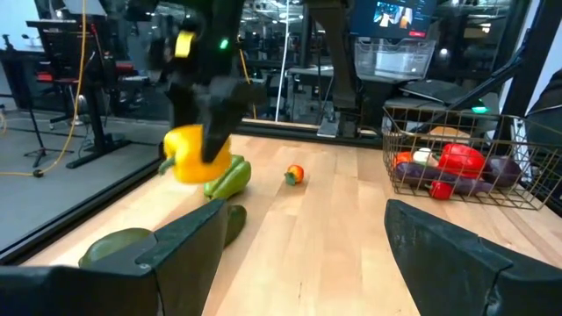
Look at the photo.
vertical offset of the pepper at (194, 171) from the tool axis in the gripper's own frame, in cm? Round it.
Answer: Shift 7 centimeters down.
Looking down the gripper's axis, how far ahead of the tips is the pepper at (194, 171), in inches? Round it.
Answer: Close to 8 inches.
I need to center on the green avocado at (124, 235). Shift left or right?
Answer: Left.
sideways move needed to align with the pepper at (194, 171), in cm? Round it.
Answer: 12 centimeters left or so.
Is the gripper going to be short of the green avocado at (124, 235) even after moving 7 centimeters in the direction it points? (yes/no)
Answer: Yes.
